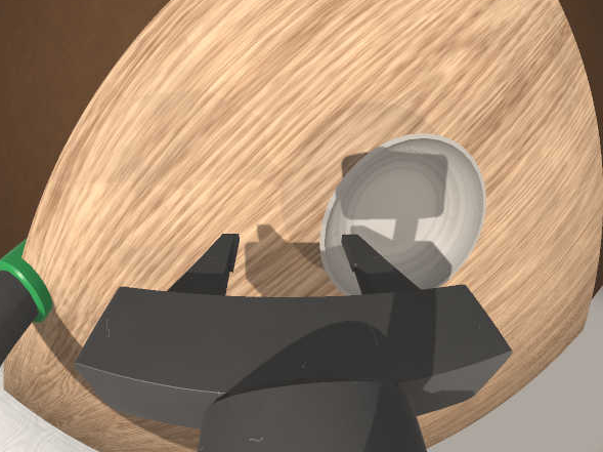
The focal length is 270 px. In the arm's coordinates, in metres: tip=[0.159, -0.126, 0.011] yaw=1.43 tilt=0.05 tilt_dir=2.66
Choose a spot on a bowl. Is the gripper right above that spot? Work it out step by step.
Bowl: at (407, 210)
Where the gripper would land: (286, 206)
Gap right in the picture ≈ 0.091 m
Gap up in the picture ≈ -0.001 m
Picture right, in the arm's axes = (cos(yaw), sin(yaw)) = (cos(1.43), sin(1.43)) = (0.140, 0.990)
Picture up, in the arm's axes = (-sin(yaw), cos(yaw)) = (-0.990, 0.140)
Move = gap right × picture right + gap up × picture up = 0.091 × (0.140, 0.990) + (-0.001) × (-0.990, 0.140) = (0.014, 0.090) m
New position = tip + move = (0.159, -0.126) + (0.014, 0.090) = (0.173, -0.036) m
Length of the move = √(0.014² + 0.090²) = 0.091 m
Lined up (within 0.02 m)? 0.091 ≥ 0.02, so no
